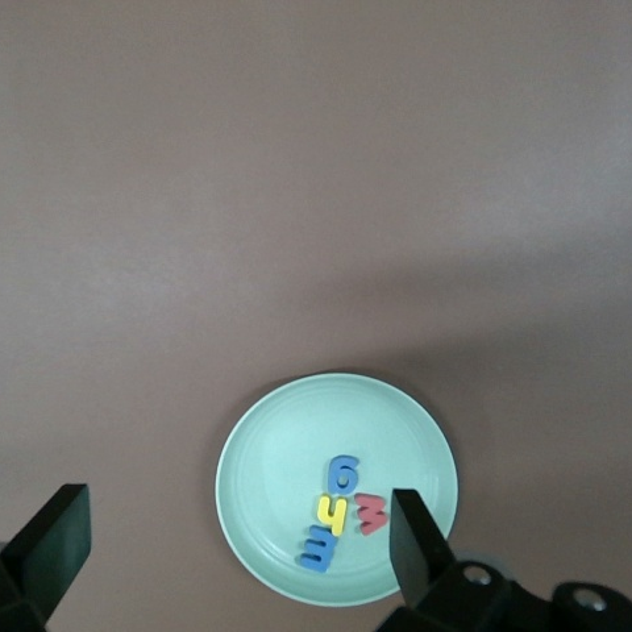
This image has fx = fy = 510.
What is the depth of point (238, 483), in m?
0.44
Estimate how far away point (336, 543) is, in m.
0.44
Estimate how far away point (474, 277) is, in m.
0.43
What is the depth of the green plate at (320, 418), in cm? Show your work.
True span ≈ 19.9 cm
Edges: (253, 574), (414, 400)
Span in the image = √((414 − 253)² + (574 − 400)²) = 237 px
Distance = focal length × true span ÷ span in the image = 510 × 19.9 ÷ 237 = 42.8 cm
